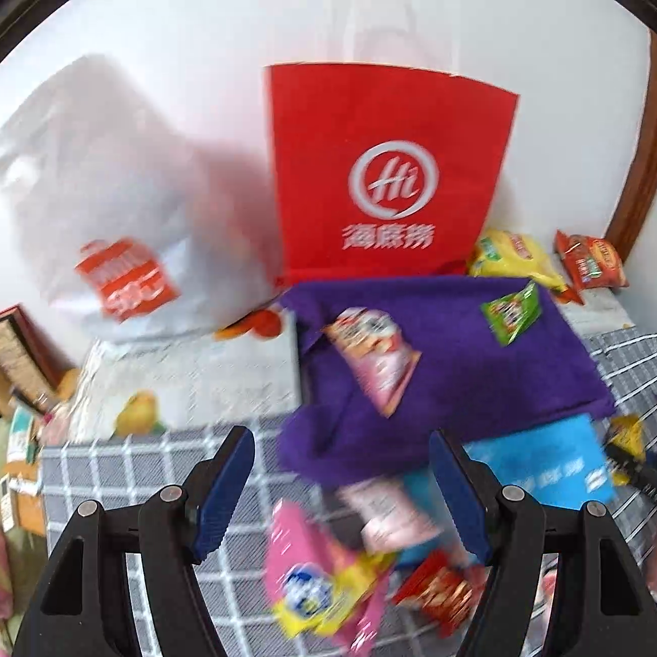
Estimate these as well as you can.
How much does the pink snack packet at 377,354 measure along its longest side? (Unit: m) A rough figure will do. It's 0.09 meters long.
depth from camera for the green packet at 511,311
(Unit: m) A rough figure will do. The green packet at 511,311 sits about 0.33 meters away.
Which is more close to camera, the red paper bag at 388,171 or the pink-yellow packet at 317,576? Going with the pink-yellow packet.
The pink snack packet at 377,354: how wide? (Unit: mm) Best guess: 55 millimeters.
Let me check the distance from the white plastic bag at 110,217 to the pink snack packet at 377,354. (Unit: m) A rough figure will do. Straight line: 0.26 meters.
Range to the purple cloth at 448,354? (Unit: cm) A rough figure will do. Looks like 32 centimeters.
